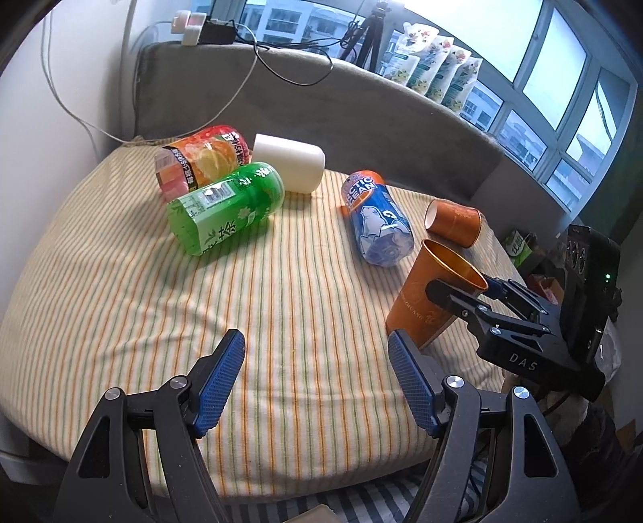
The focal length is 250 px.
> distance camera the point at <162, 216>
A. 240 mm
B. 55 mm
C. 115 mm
A. 240 mm
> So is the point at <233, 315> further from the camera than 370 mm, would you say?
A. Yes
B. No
B. No
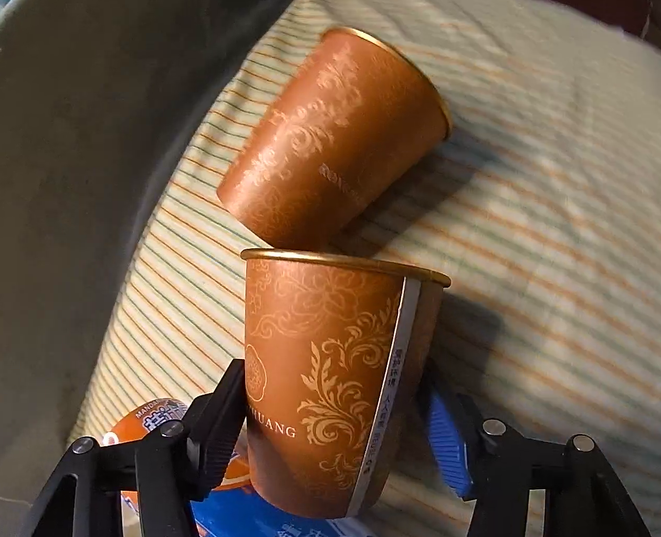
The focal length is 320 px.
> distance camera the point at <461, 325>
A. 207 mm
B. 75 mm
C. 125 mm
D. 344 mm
C. 125 mm
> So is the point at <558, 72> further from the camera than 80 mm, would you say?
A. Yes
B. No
A. Yes
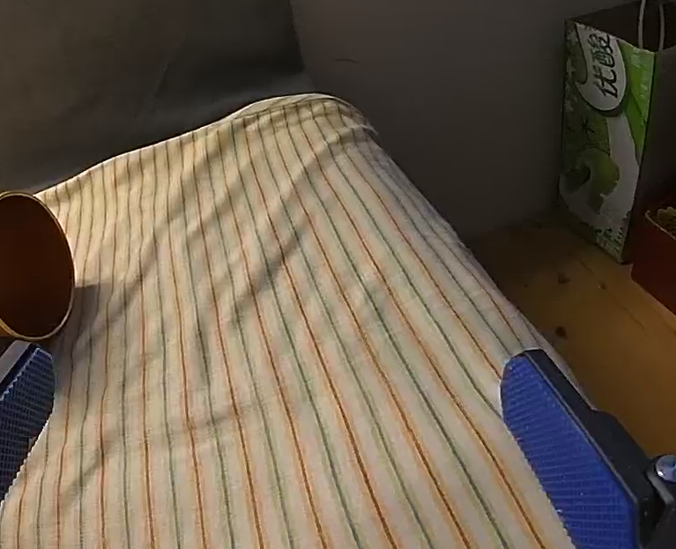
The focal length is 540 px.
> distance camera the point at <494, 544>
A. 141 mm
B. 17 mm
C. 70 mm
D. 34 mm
A. 141 mm
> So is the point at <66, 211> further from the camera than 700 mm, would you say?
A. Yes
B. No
B. No
